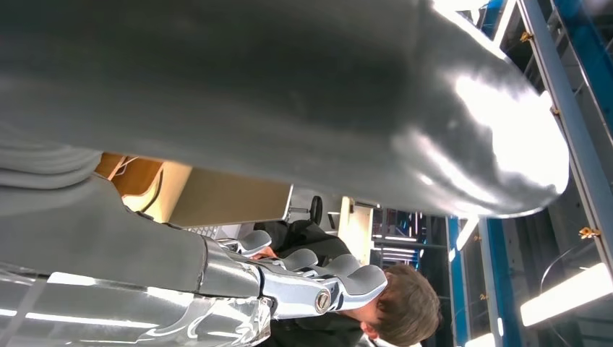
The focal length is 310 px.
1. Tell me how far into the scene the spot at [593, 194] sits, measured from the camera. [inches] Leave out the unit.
79.3
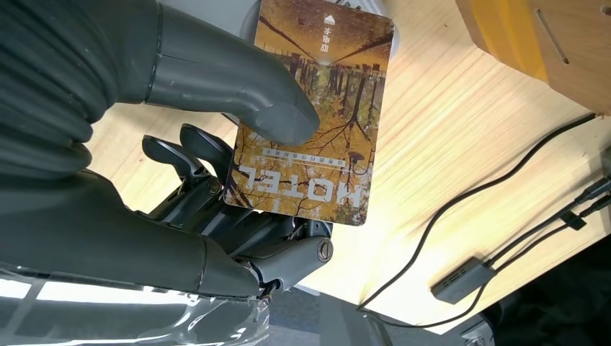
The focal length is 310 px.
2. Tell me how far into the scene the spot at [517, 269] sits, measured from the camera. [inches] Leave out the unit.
15.0
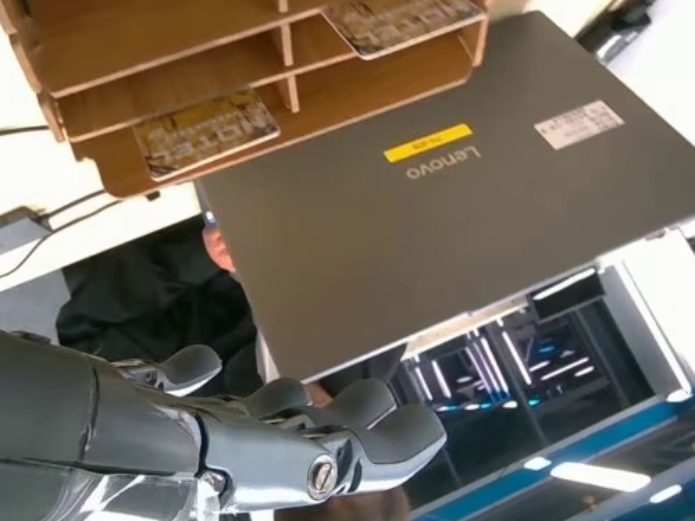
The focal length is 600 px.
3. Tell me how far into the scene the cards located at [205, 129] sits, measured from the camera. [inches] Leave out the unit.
9.2
